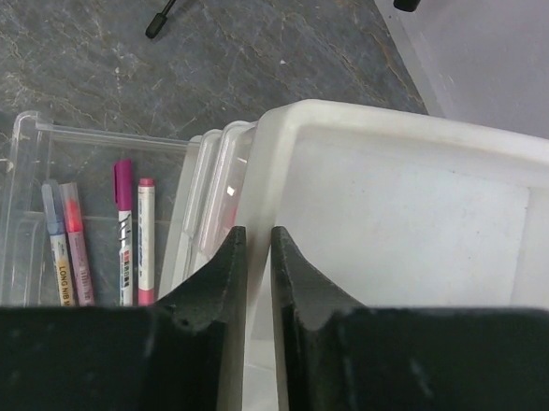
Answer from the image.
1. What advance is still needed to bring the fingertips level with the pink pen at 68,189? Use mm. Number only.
123
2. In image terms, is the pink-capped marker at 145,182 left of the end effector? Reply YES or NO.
YES
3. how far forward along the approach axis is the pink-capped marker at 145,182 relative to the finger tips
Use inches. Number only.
5.2
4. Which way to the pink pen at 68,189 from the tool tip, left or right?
left
